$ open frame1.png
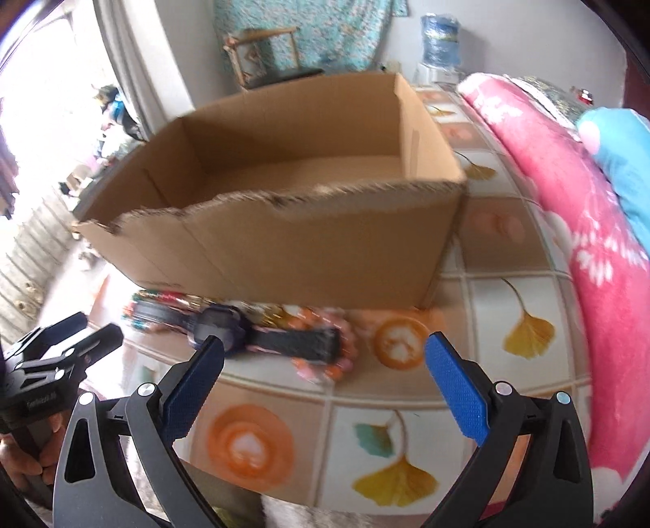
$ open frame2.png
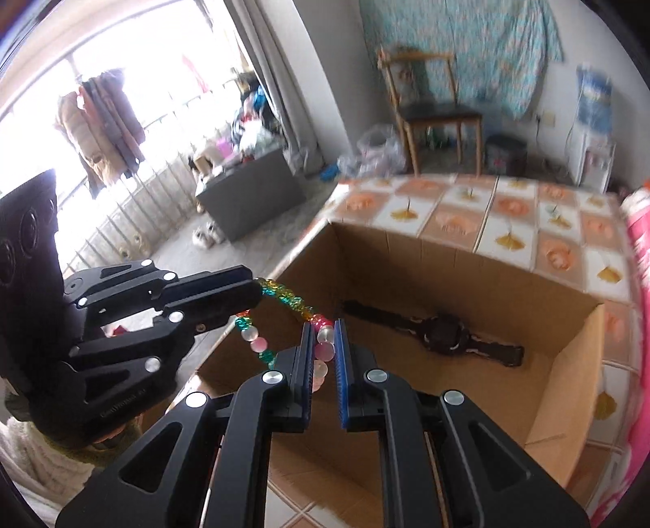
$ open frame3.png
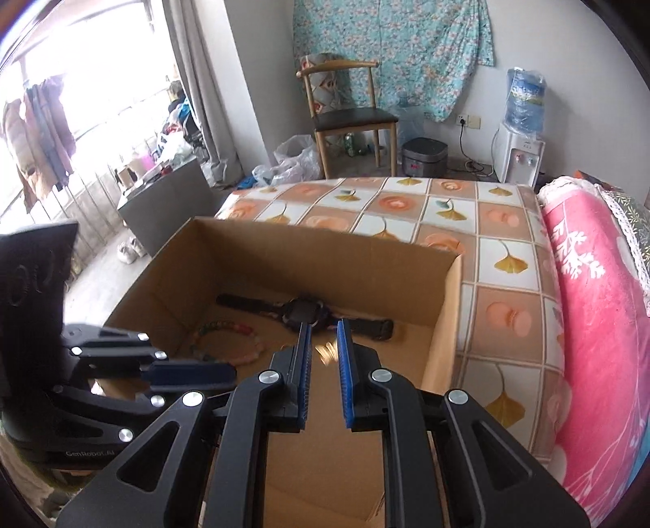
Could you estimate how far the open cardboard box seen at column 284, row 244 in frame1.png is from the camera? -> 125 mm
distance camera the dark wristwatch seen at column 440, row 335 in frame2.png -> 253 mm
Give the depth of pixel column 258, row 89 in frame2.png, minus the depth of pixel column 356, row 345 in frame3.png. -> 1365 mm
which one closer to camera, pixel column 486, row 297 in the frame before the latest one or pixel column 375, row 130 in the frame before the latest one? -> pixel column 486, row 297 in the frame before the latest one
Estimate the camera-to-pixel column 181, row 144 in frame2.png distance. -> 1856 mm
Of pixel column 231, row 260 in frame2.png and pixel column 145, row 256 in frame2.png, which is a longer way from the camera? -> pixel column 145, row 256 in frame2.png
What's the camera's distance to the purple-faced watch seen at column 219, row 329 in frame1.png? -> 173 mm
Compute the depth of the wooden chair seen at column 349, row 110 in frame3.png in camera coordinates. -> 1178 mm
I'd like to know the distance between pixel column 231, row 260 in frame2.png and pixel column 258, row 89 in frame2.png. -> 1288 mm
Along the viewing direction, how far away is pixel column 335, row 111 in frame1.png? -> 262 mm
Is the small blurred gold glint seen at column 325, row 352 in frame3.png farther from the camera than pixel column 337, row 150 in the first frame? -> no
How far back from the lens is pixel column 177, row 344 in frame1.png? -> 186 mm
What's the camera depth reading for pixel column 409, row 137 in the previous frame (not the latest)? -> 985 mm
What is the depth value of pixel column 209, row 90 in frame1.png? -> 1262 mm
